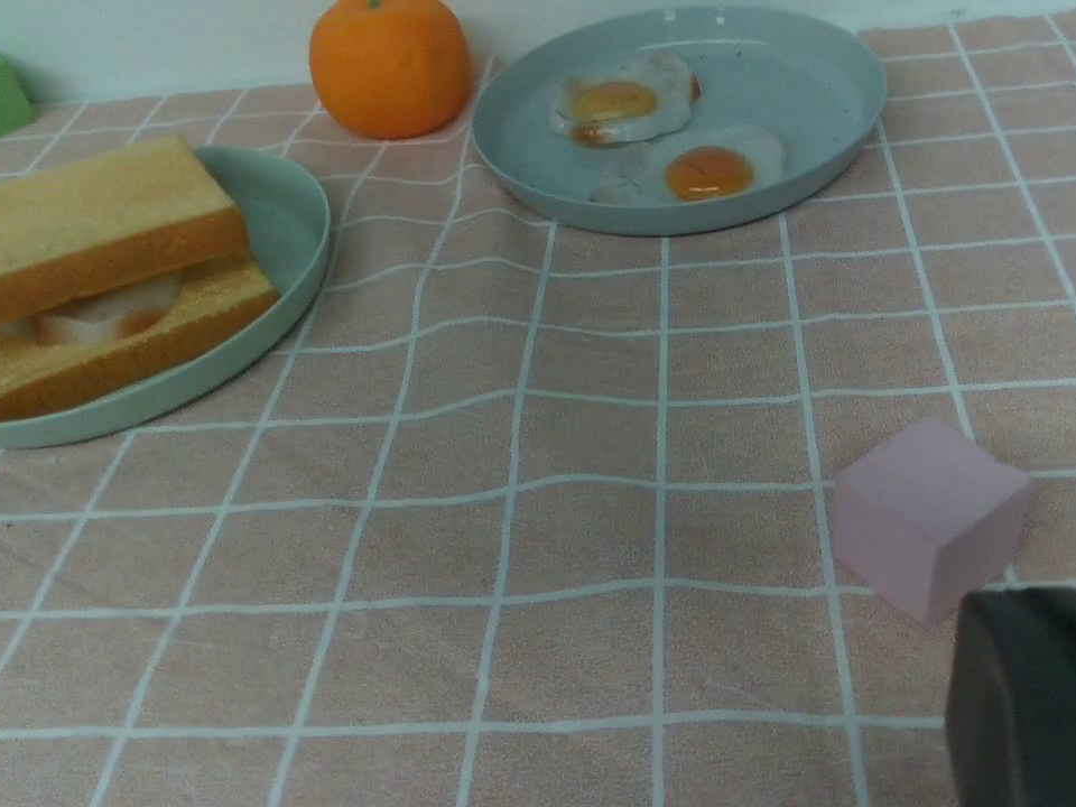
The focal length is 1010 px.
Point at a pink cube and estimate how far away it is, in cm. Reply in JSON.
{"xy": [930, 510], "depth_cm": 25.1}
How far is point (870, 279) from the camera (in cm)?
37.8
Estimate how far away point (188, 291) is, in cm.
39.2
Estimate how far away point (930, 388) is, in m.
0.332
